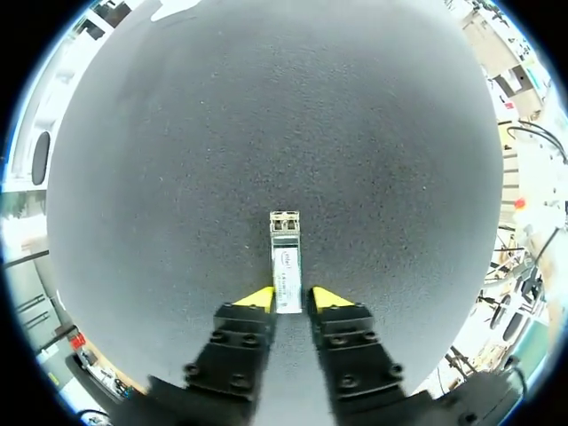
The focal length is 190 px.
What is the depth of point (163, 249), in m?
0.097
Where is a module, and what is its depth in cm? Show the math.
Position in the image: (285, 222)
Edges: (272, 262), (300, 262)
Span in pixels = 300 - 272 = 28 px
Physical span ~ 1.4 cm
Depth = focal length * physical span / span in pixels = 190 * 1.4 / 28 = 9.5 cm
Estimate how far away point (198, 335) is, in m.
0.100
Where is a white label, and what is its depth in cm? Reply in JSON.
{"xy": [285, 261], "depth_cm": 9.3}
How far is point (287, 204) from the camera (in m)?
0.095
